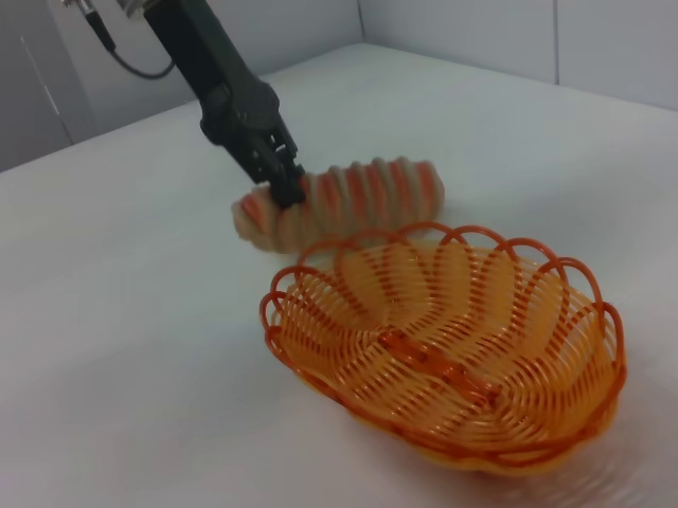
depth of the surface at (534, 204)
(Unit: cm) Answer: Close to 46.6 centimeters.
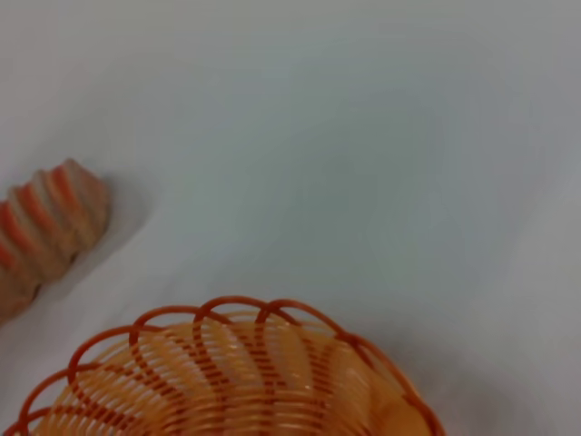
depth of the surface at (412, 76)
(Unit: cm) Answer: Close to 33.2 centimeters.
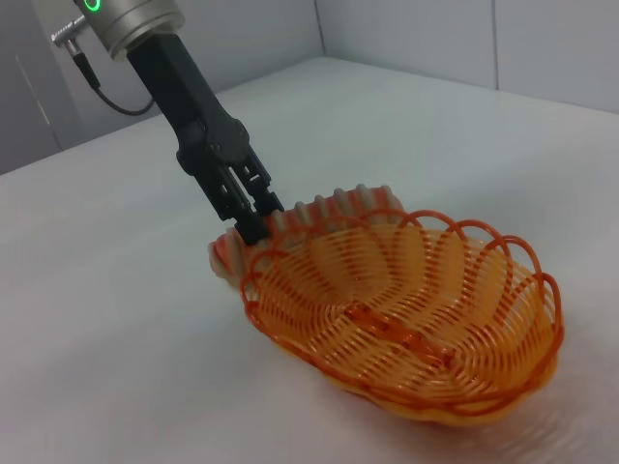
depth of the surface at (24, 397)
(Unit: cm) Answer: Close to 38.3 centimeters.
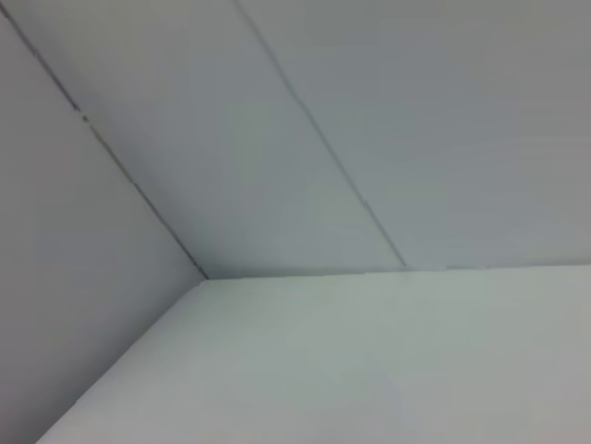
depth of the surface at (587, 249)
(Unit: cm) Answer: Close to 54.6 centimeters.
